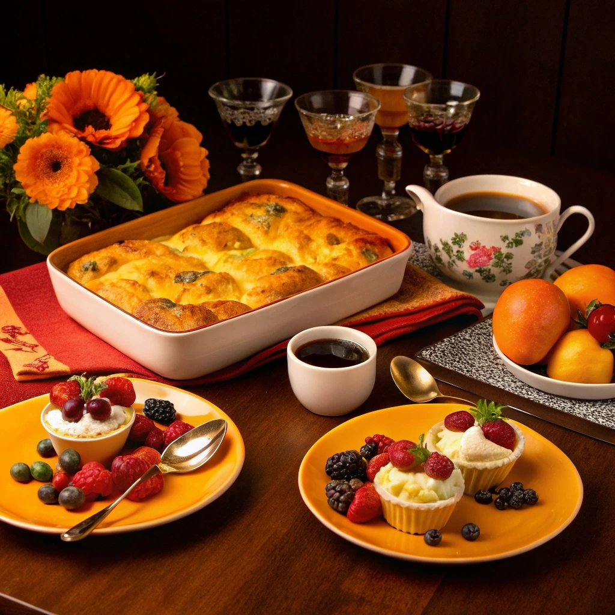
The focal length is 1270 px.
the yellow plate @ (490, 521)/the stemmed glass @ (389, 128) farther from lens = stemmed glass
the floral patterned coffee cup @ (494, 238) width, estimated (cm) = 10.4
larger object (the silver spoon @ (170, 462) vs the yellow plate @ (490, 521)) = yellow plate
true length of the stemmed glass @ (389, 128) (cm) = 16.0
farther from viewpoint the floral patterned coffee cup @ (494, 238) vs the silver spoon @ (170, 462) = floral patterned coffee cup
